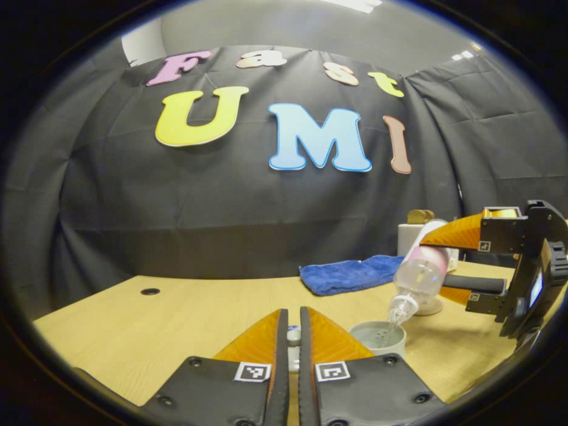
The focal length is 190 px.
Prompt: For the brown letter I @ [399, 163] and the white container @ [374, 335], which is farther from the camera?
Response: The brown letter I.

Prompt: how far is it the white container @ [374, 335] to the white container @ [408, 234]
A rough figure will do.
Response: Approximately 56 cm.

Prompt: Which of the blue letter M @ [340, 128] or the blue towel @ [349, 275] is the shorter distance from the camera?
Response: The blue towel.

